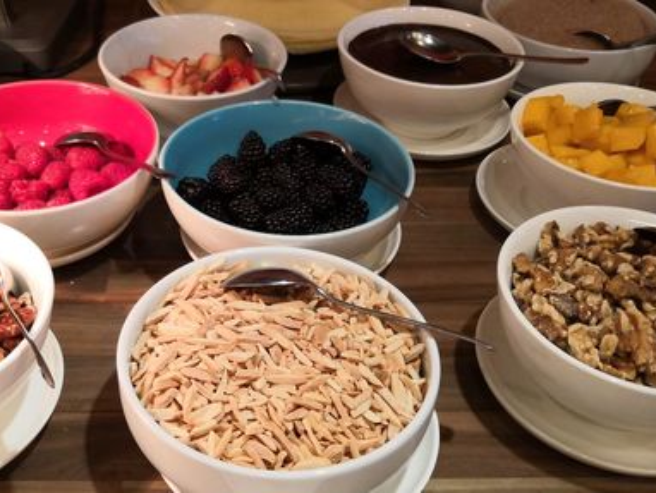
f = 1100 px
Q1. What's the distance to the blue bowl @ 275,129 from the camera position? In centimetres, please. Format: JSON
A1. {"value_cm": 77}

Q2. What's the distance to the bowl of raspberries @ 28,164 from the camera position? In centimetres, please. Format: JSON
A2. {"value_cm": 72}

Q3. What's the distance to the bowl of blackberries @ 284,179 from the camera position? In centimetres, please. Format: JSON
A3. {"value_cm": 70}

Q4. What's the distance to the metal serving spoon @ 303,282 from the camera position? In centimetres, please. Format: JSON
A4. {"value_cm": 62}

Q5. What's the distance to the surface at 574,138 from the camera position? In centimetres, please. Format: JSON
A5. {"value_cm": 74}

